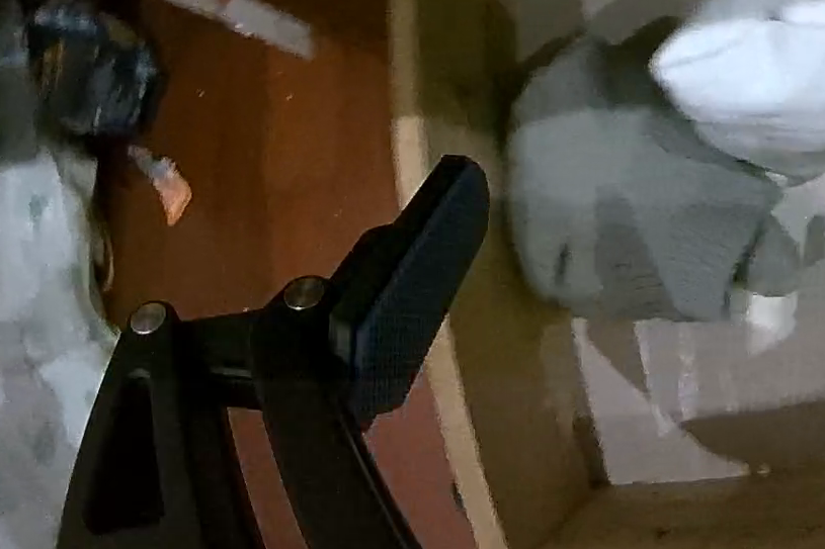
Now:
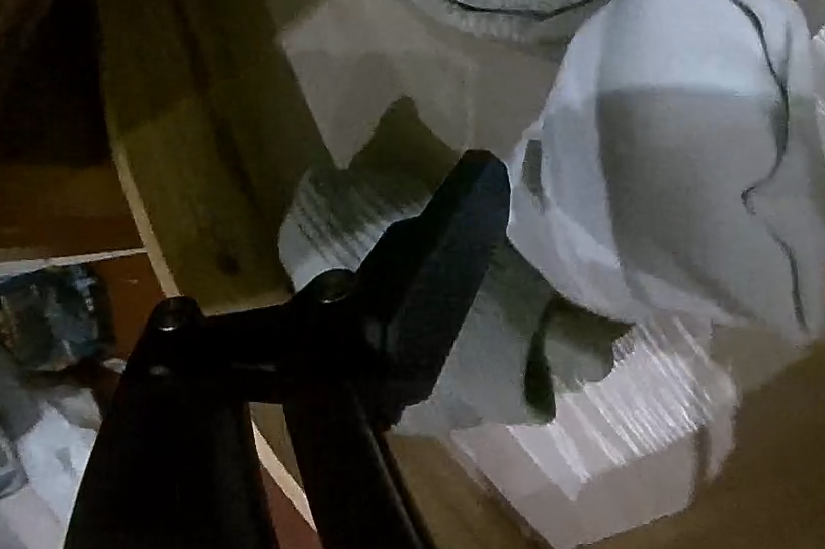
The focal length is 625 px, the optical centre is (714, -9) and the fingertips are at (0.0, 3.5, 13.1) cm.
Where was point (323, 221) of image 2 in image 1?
[595, 82]
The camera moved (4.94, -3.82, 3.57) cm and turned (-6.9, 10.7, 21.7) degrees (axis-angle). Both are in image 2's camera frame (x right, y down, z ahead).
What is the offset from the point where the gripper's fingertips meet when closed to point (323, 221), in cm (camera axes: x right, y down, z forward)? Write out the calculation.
Same point in image 1: (595, 82)
Lens distortion: too large to triangulate
Depth by eye ≈ 13.6 cm
Right of the camera ≈ -10.6 cm
Down from the camera ≈ 6.2 cm
Offset = (right, down, depth) - fingertips = (-10.6, 6.2, 13.6) - (0.0, 3.5, 13.1) = (-10.6, 2.7, 0.5) cm
Between the fingers? no
